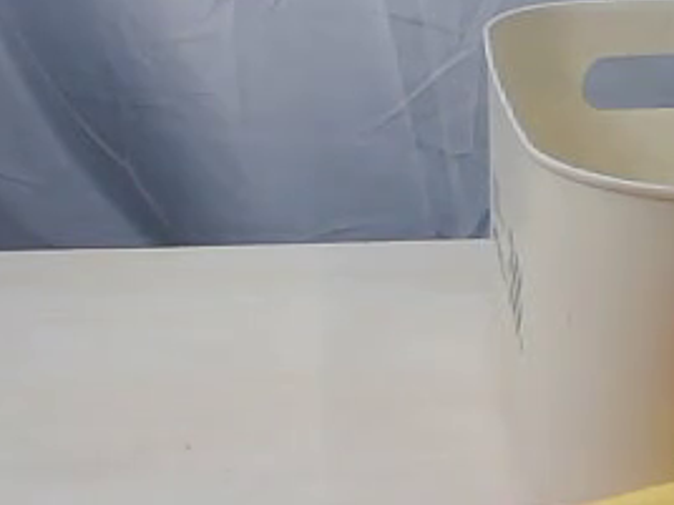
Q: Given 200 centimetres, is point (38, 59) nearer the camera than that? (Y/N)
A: Y
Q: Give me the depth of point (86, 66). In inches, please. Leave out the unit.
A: 33.9
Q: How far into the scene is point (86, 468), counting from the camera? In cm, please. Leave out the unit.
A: 48.7
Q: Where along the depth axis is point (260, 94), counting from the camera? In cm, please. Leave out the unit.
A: 83.0
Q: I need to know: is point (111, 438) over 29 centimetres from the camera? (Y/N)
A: Y
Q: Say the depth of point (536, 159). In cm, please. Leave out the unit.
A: 41.6
